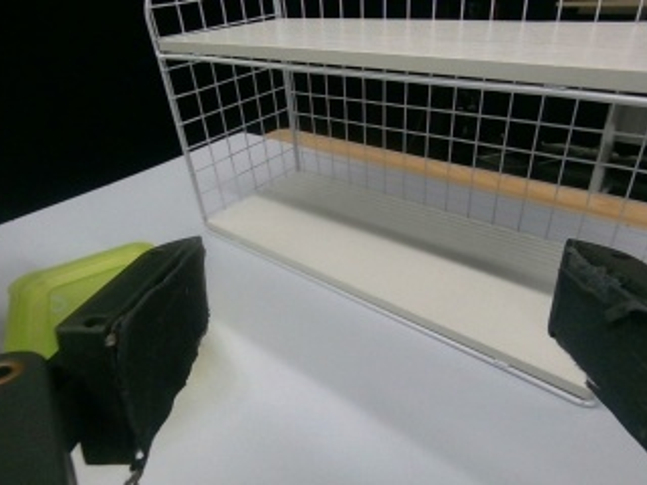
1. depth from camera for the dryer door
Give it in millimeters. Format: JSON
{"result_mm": null}
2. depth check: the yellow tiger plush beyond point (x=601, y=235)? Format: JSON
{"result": null}
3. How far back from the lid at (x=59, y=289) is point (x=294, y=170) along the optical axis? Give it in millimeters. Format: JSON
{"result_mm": 234}
